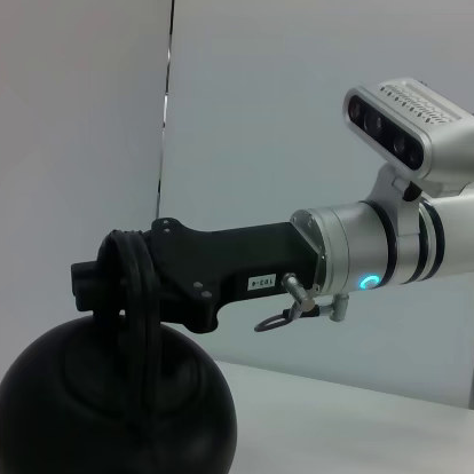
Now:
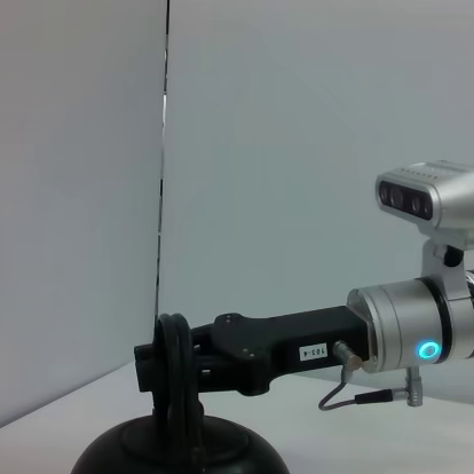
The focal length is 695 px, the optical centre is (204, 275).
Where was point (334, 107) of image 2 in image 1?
[330, 112]
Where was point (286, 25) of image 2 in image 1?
[287, 31]
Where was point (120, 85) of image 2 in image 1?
[123, 83]
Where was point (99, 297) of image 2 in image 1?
hidden
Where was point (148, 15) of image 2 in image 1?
[152, 16]
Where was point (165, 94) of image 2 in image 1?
[167, 95]
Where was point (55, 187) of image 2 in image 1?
[55, 179]
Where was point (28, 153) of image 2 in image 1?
[30, 145]
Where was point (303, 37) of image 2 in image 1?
[303, 43]
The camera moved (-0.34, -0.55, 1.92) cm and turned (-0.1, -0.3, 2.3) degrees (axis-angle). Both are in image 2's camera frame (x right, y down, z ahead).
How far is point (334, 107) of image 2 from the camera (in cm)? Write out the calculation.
In image 1: (330, 112)
Lens distortion: small
Corrected for the turn = (330, 112) rotated by (0.1, 0.3, -2.3) degrees = (327, 106)
Parallax in x = 327 - 334 = -7 px, too small to triangulate
Depth ≈ 78.4 cm
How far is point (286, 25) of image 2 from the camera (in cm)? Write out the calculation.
In image 1: (287, 31)
Lens distortion: small
Corrected for the turn = (287, 31) rotated by (0.1, 0.3, -2.3) degrees = (281, 26)
Parallax in x = 281 - 286 = -5 px, too small to triangulate
Depth ≈ 79.6 cm
